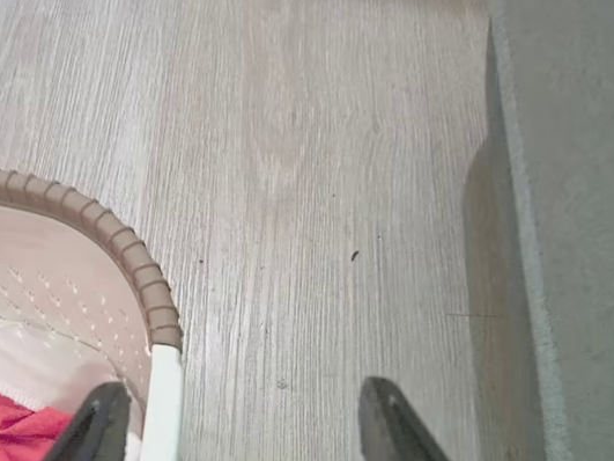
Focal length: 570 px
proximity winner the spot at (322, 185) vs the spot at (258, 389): The spot at (258, 389).
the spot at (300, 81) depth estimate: 46 centimetres.
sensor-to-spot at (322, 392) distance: 33 centimetres.
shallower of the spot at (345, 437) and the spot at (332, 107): The spot at (345, 437).
